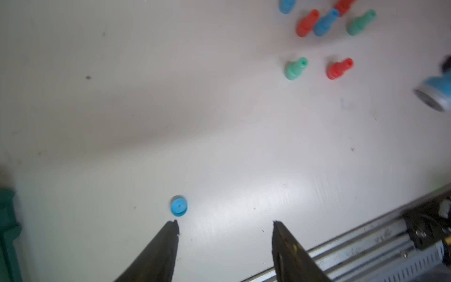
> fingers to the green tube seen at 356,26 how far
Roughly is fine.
Estimated at 42 cm.
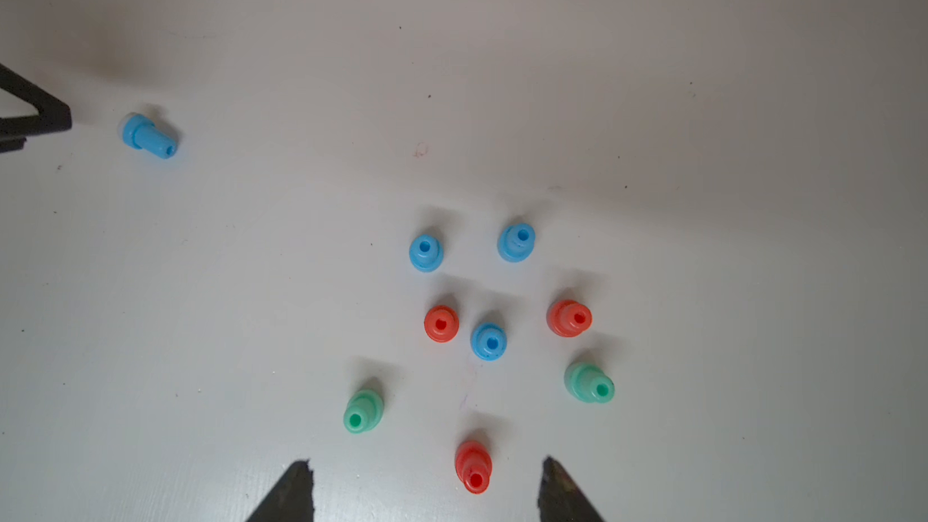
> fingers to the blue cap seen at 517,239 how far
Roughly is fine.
Estimated at 20 cm.
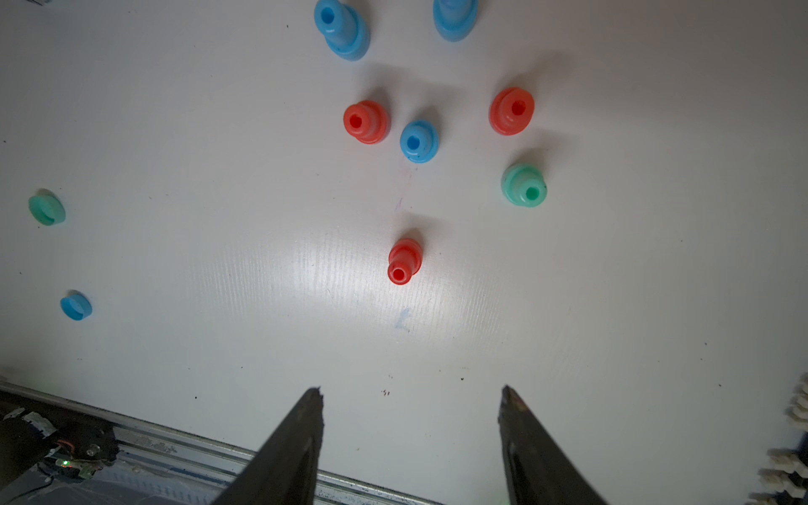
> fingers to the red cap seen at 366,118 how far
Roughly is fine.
Estimated at 14 cm.
